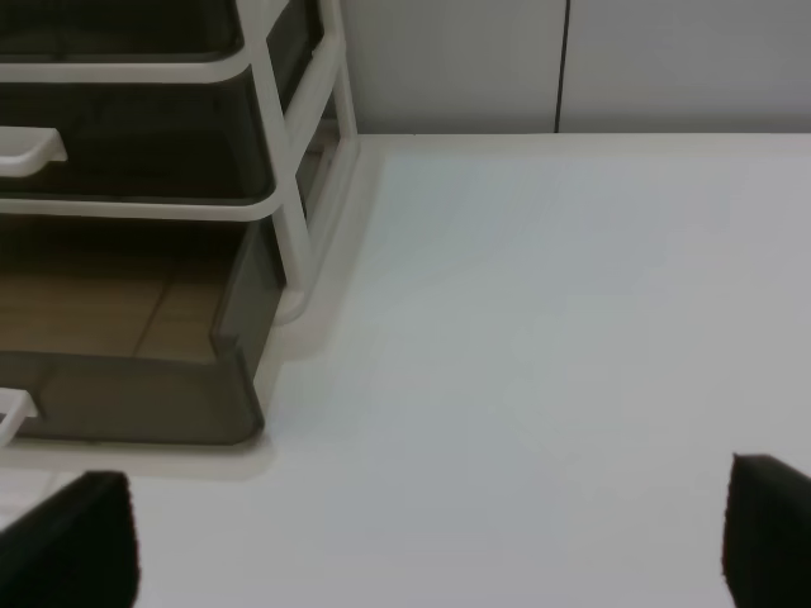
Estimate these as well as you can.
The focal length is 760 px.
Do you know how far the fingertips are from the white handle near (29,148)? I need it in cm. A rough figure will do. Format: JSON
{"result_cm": 40}
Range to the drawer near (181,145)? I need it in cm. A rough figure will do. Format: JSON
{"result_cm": 45}
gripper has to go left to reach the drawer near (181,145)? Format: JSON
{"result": true}
